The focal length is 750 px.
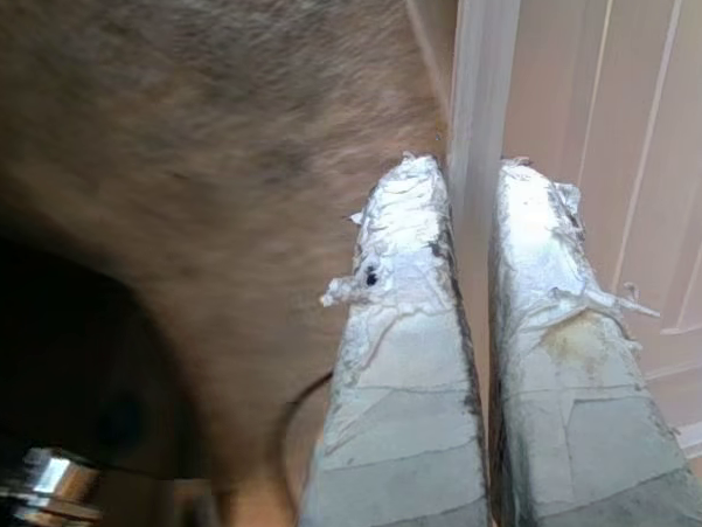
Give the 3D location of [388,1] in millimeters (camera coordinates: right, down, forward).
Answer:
(19, -129, 368)

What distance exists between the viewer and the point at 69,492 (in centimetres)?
30.2

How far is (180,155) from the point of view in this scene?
441mm

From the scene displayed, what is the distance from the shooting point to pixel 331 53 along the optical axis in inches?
15.33

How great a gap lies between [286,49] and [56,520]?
0.780ft

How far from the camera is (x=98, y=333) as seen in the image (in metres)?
0.433

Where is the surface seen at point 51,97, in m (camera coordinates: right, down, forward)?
(-0.158, -0.088, 0.407)

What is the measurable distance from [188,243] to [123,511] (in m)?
0.165

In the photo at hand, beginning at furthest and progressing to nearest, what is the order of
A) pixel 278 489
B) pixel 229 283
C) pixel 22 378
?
pixel 278 489
pixel 229 283
pixel 22 378

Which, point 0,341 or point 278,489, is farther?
point 278,489

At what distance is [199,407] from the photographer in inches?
26.31

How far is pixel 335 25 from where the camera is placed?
376mm

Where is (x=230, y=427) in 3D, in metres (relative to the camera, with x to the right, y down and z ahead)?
(-0.107, 0.147, 0.700)

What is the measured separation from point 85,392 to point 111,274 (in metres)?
0.148

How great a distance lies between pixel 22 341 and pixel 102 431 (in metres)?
0.078

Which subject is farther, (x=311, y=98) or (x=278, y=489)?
(x=278, y=489)

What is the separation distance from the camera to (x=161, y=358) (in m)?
0.503

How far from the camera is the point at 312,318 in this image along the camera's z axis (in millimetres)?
577

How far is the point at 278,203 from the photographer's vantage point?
0.476m

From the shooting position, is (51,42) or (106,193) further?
(106,193)

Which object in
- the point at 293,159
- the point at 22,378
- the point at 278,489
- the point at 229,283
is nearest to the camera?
the point at 22,378

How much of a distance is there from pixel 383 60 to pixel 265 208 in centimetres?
13.2

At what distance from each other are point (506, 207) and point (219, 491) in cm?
74.7
